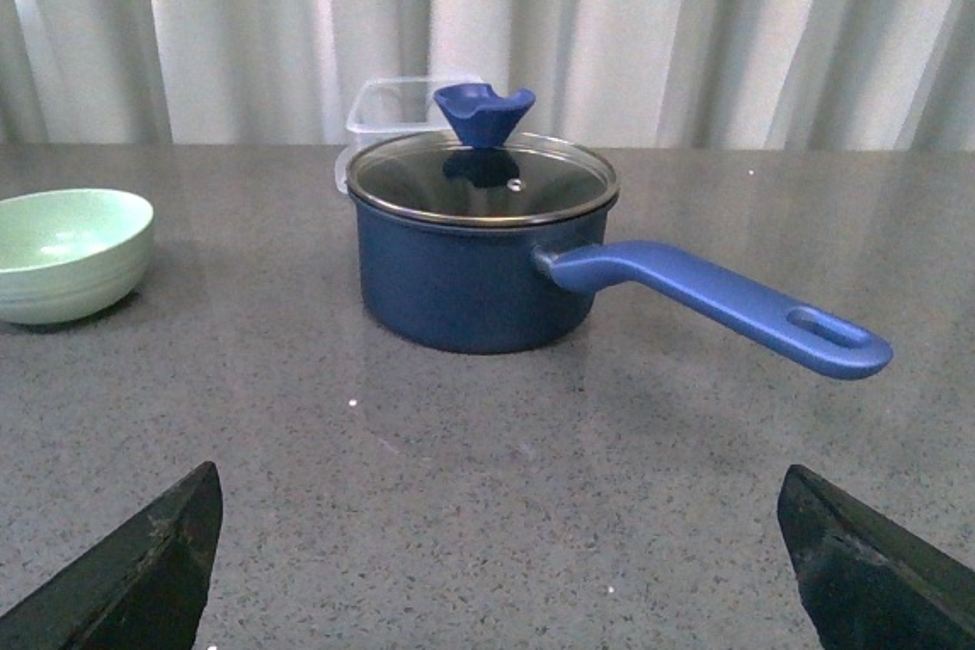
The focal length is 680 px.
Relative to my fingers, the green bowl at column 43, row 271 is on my left.
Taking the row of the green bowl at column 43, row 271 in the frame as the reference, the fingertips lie below it.
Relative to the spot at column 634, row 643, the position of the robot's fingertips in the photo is higher.
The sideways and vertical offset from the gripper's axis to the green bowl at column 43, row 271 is 23 cm left and 10 cm down.
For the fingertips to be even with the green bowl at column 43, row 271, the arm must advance 28 cm.
